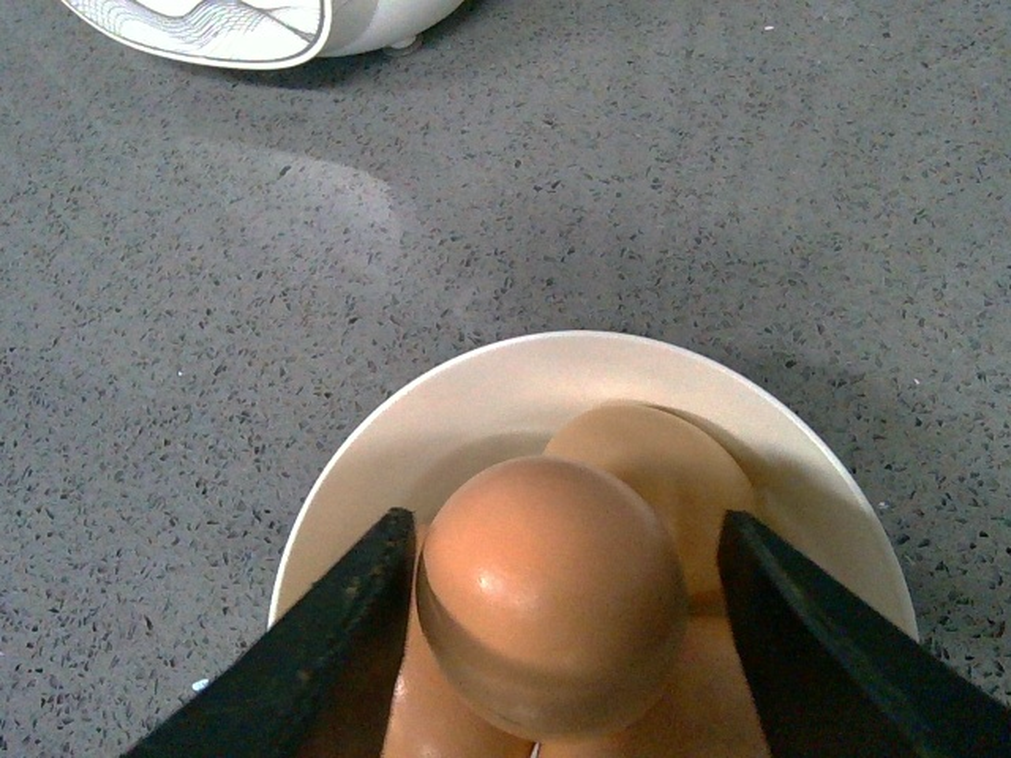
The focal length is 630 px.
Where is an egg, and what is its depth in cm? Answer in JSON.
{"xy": [553, 604], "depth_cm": 7.7}
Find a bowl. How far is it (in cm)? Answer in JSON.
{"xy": [490, 406], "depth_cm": 14.9}
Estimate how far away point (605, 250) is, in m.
0.209
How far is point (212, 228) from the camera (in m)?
0.245
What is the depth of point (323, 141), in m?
0.257
